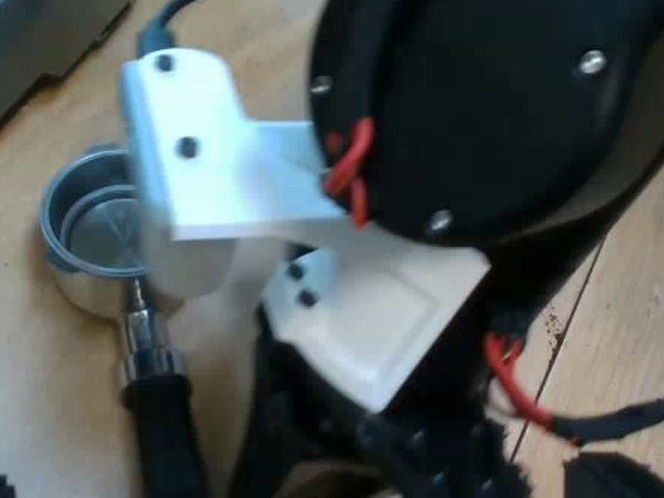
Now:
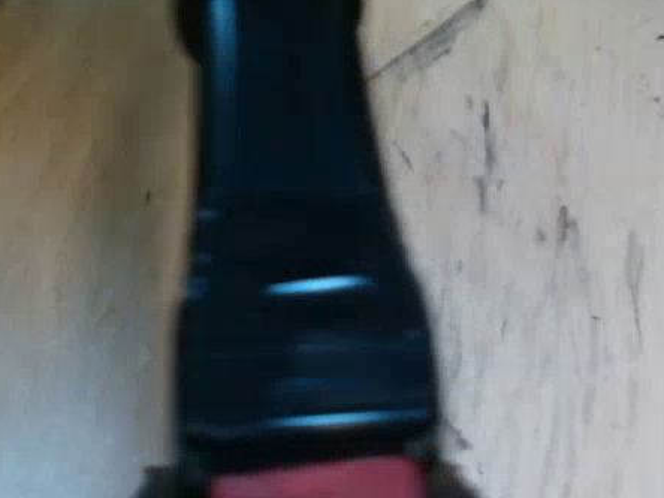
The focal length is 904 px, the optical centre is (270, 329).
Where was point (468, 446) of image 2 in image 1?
hidden
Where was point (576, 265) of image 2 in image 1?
hidden
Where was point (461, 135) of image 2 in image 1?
hidden
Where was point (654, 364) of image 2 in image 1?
hidden
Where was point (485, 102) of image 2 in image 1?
hidden
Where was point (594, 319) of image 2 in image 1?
hidden
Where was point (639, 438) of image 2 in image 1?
out of view
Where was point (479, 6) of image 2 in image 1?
hidden
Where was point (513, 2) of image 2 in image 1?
hidden
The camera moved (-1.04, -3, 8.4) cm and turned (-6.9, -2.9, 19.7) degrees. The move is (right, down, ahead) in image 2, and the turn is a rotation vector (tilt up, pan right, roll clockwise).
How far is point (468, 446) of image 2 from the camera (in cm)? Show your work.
Match in image 1: hidden, so can't triangulate
Depth by eye ≈ 25.9 cm
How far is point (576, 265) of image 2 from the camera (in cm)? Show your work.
Match in image 1: hidden, so can't triangulate
Depth by eye ≈ 28.3 cm
